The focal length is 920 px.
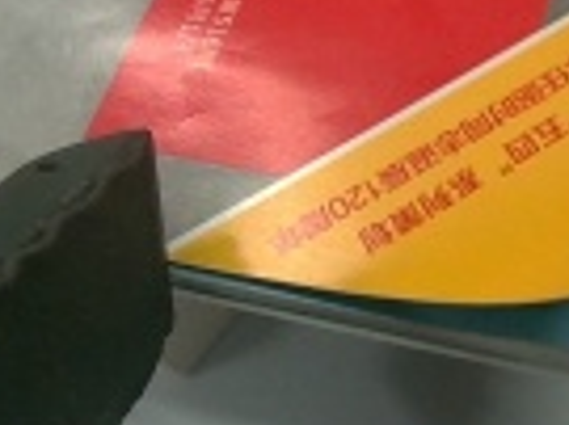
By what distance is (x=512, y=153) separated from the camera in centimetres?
9.8

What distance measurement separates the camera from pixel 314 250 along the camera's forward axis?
10.0 centimetres

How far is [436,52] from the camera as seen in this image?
106 millimetres

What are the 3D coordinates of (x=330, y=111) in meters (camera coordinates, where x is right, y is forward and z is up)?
(0.006, 0.107, 0.012)

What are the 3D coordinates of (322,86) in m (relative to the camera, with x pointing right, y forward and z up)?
(0.005, 0.108, 0.015)

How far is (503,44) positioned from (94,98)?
4.5 cm

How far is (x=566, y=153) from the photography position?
96 mm

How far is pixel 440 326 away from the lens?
0.308 feet

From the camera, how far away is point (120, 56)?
4.10 inches

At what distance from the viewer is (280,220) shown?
3.88 inches

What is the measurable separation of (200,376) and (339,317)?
40mm

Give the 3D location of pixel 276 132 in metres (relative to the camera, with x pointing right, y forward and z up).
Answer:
(-0.001, 0.098, 0.008)

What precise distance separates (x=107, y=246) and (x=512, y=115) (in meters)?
0.045

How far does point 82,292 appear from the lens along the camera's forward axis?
0.255 ft

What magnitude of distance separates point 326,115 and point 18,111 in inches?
1.27

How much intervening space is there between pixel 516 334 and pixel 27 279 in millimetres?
46

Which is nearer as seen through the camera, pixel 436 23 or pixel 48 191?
pixel 48 191

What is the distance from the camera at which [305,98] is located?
107mm
